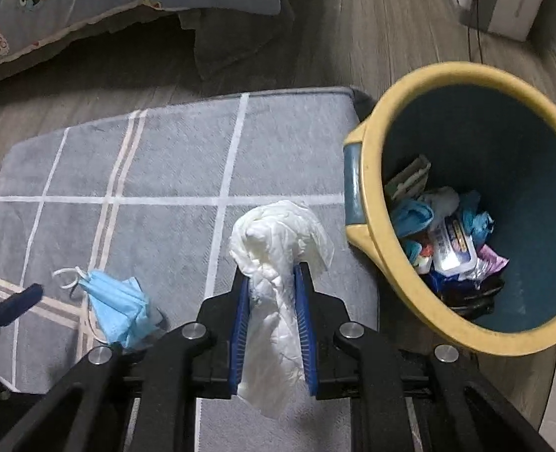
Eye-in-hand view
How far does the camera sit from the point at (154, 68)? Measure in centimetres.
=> 66.8 cm
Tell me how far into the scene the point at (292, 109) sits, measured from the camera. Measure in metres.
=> 0.273 m
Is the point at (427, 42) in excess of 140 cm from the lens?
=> No
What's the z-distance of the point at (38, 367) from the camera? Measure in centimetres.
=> 23.0 cm
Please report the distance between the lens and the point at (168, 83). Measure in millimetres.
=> 640 mm
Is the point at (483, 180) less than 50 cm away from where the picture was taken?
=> Yes
